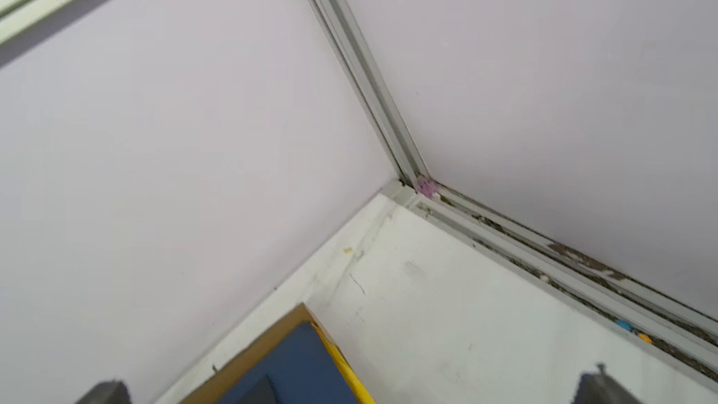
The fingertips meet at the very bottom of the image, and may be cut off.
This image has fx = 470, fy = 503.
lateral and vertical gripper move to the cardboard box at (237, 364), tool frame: left: 3.9 inches, then down: 11.6 inches
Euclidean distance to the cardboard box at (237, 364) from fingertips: 15.5 inches
